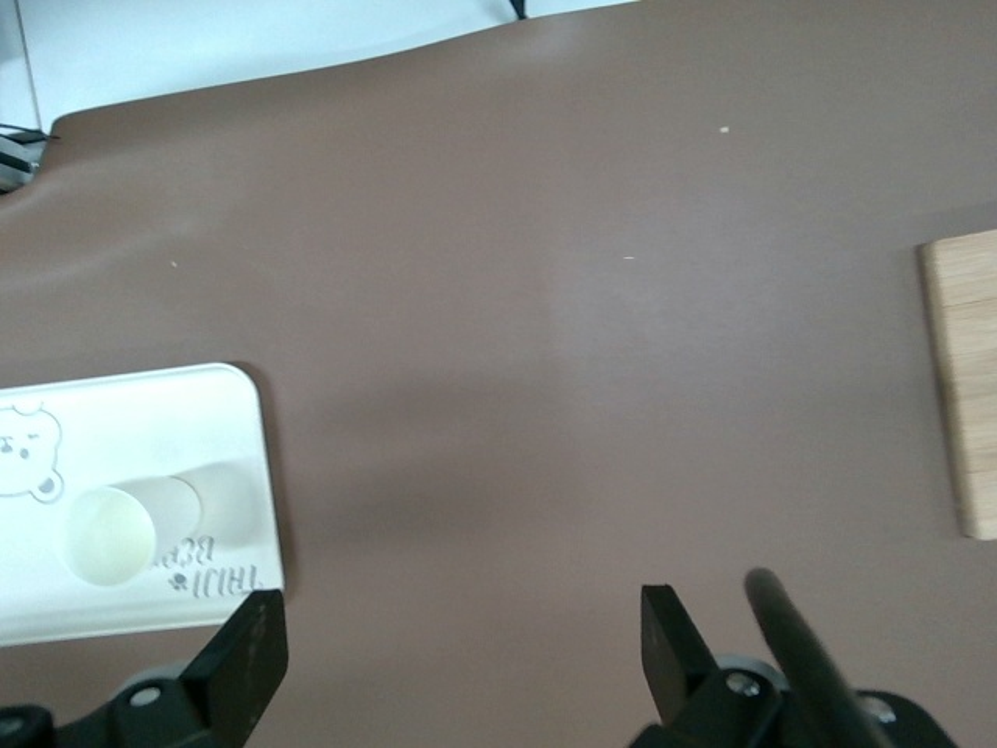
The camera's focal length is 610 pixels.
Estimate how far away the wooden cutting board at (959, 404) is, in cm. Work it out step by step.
True span ~ 21.2 cm
Edges: (959, 237), (959, 505)
Span in the image = 505 - 237 = 268 px
Depth = focal length * true span / span in the image = 610 * 21.2 / 268 = 48.3 cm
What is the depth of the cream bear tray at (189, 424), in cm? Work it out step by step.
True span ~ 22.3 cm
Edges: (112, 377), (144, 629)
Span in the image = sqrt((144 - 112)**2 + (629 - 377)**2) = 254 px
Depth = focal length * true span / span in the image = 610 * 22.3 / 254 = 53.6 cm
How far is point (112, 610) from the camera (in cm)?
52.6
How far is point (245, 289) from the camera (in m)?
0.51
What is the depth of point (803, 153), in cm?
47.9
